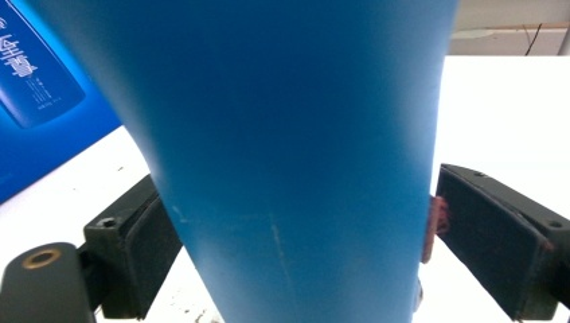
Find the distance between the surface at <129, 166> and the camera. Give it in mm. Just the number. 280
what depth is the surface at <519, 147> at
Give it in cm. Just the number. 20
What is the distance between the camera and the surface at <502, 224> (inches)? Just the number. 3
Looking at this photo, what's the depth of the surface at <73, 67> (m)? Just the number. 0.30
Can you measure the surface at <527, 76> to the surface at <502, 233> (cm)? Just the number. 29
